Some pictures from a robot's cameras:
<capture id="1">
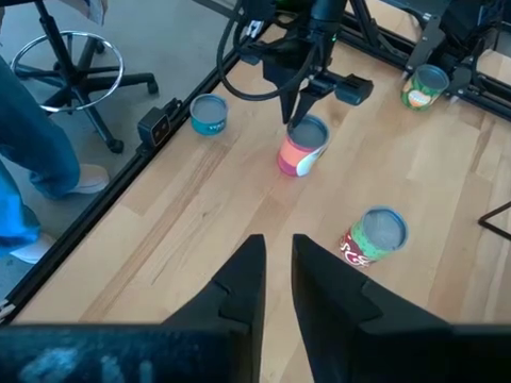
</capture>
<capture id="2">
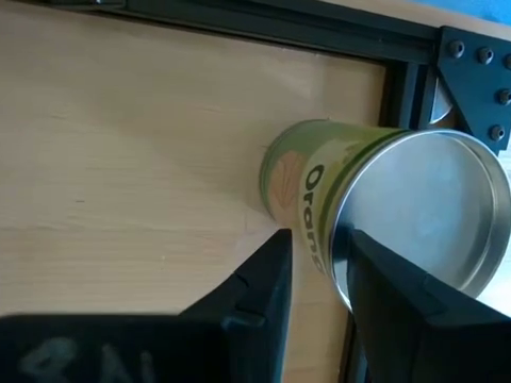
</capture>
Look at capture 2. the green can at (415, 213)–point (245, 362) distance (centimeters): 9
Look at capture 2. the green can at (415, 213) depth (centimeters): 12
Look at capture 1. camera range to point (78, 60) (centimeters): 153
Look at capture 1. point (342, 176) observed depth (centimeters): 59
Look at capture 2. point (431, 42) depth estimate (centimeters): 17
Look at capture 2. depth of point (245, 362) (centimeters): 4
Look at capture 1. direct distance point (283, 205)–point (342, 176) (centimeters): 12
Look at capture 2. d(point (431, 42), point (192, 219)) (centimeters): 16
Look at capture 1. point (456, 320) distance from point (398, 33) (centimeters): 61
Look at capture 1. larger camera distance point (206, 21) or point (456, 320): point (206, 21)
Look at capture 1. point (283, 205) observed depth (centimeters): 55
